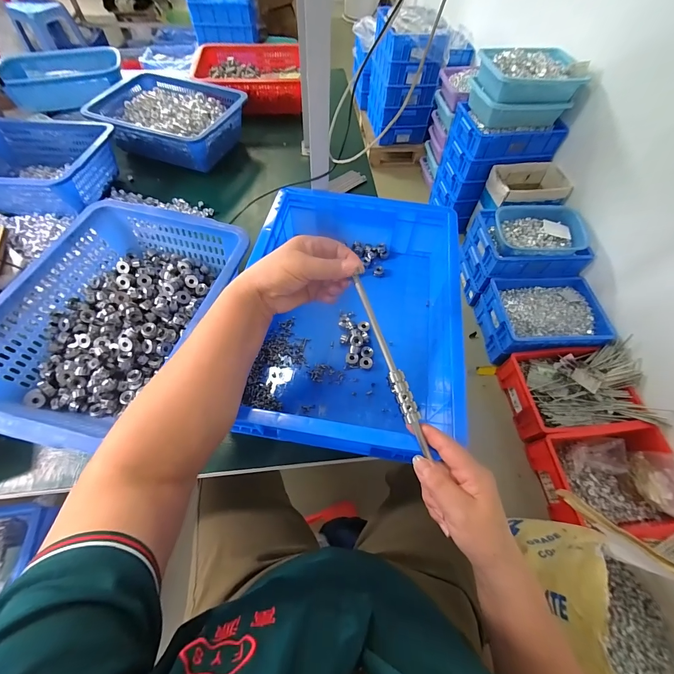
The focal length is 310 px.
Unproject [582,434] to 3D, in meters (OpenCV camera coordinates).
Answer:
(0.909, 0.362, 1.153)

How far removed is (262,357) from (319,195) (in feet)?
0.982

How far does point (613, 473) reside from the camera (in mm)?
1105

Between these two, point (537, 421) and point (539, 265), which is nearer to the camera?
point (537, 421)

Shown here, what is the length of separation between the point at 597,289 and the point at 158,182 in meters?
1.721

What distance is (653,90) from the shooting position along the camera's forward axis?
126.8 cm

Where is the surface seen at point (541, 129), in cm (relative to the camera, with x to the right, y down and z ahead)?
(92.9, -94.2, 141.5)

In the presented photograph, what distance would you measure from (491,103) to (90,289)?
1.618 meters

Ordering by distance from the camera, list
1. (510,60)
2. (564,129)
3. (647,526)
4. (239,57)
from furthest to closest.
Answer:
(564,129) → (510,60) → (647,526) → (239,57)

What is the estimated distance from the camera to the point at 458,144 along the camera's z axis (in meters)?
1.549

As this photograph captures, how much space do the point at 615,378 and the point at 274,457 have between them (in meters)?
1.398

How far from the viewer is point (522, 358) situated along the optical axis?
4.165 feet

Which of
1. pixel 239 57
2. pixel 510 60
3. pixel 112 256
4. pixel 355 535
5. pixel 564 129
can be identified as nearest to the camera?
pixel 112 256

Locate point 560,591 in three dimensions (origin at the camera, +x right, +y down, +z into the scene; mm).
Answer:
(399, 456, 558)

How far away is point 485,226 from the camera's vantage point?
141.7 cm

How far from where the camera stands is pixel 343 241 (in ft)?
1.962

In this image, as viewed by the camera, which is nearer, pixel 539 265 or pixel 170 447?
pixel 170 447

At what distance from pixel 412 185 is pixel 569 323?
57.06 inches

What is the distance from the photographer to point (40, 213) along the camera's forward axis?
0.632 meters

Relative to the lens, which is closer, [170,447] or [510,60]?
[170,447]

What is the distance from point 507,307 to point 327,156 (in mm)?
1077

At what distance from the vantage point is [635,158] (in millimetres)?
1380

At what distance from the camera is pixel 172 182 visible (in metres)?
0.731
